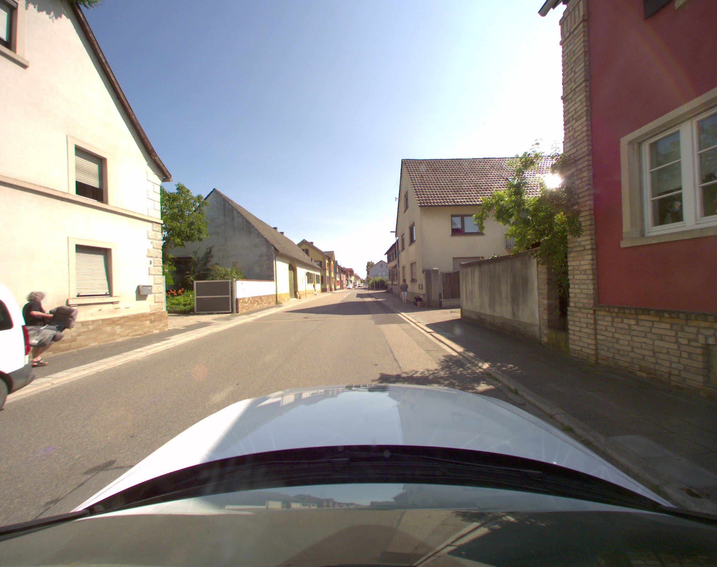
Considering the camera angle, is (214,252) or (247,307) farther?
(214,252)

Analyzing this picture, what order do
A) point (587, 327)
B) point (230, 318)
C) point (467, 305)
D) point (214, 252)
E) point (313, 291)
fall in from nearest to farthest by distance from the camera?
point (587, 327), point (467, 305), point (230, 318), point (214, 252), point (313, 291)

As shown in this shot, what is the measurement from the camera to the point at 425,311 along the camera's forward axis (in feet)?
42.2

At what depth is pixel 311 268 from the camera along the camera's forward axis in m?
39.6

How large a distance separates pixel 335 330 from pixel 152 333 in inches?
249

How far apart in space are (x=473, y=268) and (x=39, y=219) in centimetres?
1170

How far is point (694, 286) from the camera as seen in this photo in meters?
3.15

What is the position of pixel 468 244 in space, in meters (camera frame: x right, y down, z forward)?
(6.24, -2.22, 15.93)

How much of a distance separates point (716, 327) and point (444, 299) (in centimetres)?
1105

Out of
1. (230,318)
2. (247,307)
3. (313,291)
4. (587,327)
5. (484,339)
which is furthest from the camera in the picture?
(313,291)

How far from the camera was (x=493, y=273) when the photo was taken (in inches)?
301

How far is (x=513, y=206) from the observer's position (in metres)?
4.62

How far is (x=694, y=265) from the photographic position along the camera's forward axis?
314 centimetres

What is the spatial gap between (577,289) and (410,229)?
15.7m

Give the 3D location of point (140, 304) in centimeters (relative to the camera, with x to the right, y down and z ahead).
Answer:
(-740, 74, 891)

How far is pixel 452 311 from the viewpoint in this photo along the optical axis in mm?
12487

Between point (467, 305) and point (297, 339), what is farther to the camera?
point (467, 305)

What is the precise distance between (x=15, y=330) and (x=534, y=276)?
28.9ft

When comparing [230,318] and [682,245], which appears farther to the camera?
[230,318]

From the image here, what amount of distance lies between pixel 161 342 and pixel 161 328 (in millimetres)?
2343

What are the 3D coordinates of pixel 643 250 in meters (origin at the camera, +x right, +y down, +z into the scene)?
(3.83, -0.42, 3.68)

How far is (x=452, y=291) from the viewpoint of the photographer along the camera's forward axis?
14.0 m

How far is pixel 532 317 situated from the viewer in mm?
6066
